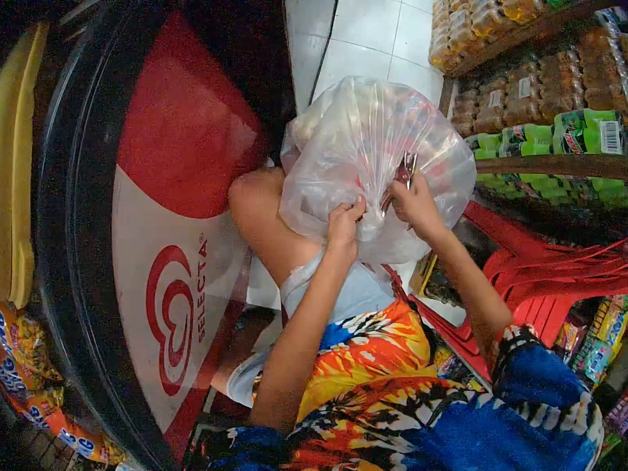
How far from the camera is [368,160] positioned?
1.327ft

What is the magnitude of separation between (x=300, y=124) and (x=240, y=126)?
132 millimetres

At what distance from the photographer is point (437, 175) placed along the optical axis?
15.86 inches

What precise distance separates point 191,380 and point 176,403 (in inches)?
3.15

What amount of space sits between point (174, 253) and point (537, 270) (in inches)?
31.52

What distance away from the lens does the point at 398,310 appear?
37.2cm

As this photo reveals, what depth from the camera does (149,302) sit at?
212 millimetres

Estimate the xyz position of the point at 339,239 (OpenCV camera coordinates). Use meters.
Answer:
(0.037, 0.006, 0.353)

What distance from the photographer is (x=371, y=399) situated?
0.197 metres

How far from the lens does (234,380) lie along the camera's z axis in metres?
0.472

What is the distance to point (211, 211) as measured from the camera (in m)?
0.456

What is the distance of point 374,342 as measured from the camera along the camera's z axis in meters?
0.325

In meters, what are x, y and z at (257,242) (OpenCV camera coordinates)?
(-0.101, 0.012, 0.423)

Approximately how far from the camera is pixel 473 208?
766 mm

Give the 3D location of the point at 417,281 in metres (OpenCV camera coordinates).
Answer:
(0.427, 0.190, 0.927)
